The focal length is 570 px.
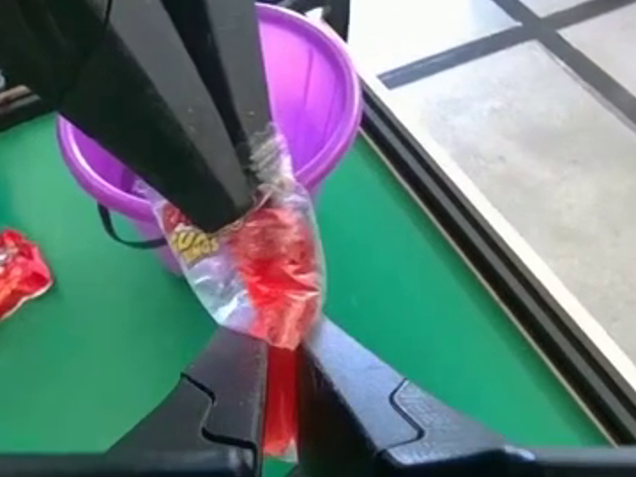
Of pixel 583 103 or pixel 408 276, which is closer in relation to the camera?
pixel 408 276

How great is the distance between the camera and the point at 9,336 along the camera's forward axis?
37.1cm

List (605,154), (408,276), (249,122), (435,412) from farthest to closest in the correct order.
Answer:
(605,154)
(408,276)
(249,122)
(435,412)

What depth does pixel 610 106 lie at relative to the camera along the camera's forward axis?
5.540ft

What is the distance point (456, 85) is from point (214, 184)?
173.7cm

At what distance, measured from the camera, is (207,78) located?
9.4 centimetres

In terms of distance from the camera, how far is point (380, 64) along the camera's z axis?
178.1 centimetres

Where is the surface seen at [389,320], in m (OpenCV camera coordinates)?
(0.045, 0.054, 0.388)

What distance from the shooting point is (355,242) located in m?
0.422

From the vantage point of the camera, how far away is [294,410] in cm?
9.6

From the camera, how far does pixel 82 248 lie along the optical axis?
1.351ft

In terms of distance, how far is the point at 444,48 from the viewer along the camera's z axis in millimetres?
1822

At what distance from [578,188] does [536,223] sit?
0.165 metres

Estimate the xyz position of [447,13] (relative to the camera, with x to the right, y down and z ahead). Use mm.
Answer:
(410, -725, 1925)

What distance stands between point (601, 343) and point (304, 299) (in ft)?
1.064

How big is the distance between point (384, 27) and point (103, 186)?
176.5cm

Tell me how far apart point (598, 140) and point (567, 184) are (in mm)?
184

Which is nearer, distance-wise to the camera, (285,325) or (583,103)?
(285,325)

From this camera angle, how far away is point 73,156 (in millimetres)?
286

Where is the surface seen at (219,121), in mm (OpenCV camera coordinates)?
(-16, -19, 92)

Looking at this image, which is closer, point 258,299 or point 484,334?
point 258,299

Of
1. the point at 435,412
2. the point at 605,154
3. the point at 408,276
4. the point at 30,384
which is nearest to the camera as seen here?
the point at 435,412
